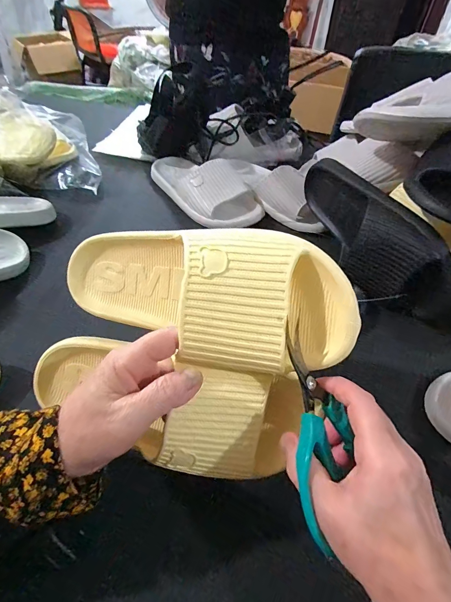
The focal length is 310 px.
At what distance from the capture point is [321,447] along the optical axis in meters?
0.21

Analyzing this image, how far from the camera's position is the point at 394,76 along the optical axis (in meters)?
0.98

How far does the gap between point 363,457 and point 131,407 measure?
0.14 metres

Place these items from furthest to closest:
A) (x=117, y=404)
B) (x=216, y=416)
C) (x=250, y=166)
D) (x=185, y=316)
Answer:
(x=250, y=166) > (x=216, y=416) > (x=185, y=316) > (x=117, y=404)

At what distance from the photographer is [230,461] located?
243mm

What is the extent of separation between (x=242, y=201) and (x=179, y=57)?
50.0 cm

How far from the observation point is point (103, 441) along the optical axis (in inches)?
7.18

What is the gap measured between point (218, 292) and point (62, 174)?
0.57m

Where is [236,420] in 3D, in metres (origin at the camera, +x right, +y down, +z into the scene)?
(0.008, 0.091, 0.237)

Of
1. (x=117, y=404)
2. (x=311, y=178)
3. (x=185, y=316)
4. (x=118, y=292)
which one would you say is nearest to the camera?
(x=117, y=404)

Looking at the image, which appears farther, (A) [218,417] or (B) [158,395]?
(A) [218,417]

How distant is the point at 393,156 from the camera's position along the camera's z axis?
46.6cm

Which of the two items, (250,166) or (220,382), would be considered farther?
(250,166)

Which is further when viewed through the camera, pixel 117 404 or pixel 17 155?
pixel 17 155

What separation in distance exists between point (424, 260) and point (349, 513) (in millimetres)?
299

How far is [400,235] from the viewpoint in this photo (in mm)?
380

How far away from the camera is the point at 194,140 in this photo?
2.105 ft

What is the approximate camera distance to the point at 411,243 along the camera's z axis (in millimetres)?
374

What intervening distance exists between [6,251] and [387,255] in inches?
20.50

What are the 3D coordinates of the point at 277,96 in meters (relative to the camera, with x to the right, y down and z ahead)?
(0.137, -0.544, 0.830)

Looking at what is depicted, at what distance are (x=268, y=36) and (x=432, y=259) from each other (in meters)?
0.72

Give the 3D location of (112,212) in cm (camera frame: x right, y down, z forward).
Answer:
(-20.1, -15.7, 55.4)

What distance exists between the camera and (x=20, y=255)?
0.45m
